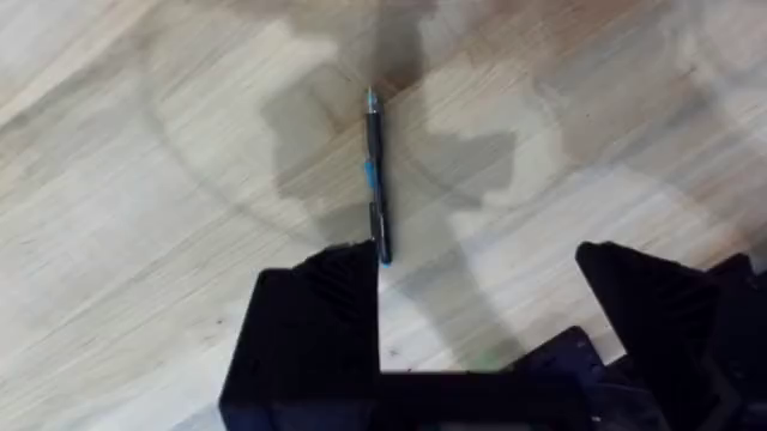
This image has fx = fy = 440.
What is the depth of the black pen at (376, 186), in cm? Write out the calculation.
True size ≈ 14.3 cm
Opposite edges: (370, 89), (382, 263)
Size in pixels = √((382 - 370)² + (263 - 89)²) = 174 px
Distance from the camera = focal length · true size / size in pixels = 440 · 14.3 / 174 = 36.2 cm
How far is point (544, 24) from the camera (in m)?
0.330
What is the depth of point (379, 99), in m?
0.333
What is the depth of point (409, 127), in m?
0.343
